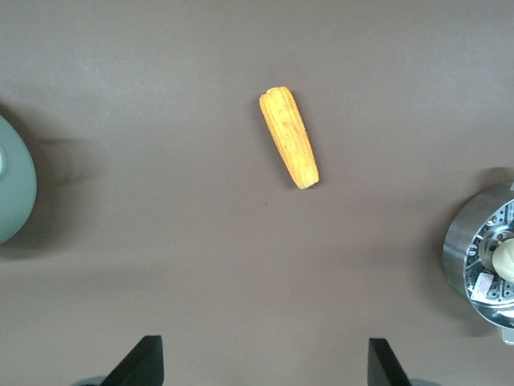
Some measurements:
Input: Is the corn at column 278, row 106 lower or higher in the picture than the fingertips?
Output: higher
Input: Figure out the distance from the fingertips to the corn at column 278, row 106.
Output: 40.4 centimetres
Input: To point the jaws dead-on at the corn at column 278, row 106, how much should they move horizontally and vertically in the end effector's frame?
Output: left: 0.5 centimetres and up: 18.0 centimetres
